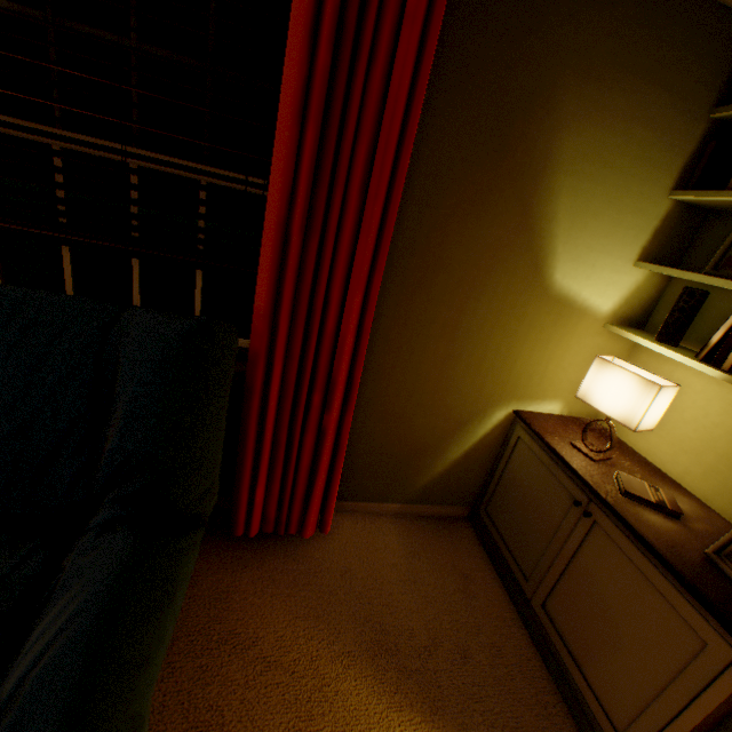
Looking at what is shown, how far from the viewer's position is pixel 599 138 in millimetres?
1442

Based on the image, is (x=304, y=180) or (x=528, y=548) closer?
(x=304, y=180)

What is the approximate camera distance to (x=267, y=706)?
122cm

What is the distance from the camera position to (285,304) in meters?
1.29

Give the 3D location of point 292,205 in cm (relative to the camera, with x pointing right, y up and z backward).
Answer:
(-24, 52, -119)

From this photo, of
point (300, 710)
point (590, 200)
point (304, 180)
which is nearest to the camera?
point (304, 180)

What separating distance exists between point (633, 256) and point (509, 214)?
0.68m

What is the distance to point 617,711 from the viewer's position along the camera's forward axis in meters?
1.26

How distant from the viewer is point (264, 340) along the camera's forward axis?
1.33 meters

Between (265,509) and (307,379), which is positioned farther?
(265,509)

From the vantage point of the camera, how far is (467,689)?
1.40 metres

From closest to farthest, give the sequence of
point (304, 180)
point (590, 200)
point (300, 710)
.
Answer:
point (304, 180) → point (300, 710) → point (590, 200)

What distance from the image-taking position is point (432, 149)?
4.46ft

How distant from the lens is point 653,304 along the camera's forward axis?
1.82 meters

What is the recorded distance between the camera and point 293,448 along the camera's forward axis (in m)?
1.56

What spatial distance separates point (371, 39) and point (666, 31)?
1138mm

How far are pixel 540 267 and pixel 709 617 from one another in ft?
4.31

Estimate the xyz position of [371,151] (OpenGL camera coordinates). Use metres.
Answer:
(0.02, 0.69, -1.18)

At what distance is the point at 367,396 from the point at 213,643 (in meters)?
1.13

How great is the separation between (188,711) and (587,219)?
2341 mm

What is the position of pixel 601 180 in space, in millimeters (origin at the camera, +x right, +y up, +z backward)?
(971, 768, -1513)

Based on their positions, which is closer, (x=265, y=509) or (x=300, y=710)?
(x=300, y=710)

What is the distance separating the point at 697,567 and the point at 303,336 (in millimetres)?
1506
